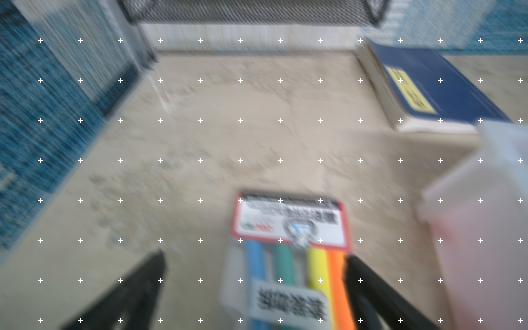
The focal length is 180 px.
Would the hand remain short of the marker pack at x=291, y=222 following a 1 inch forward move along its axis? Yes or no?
Yes

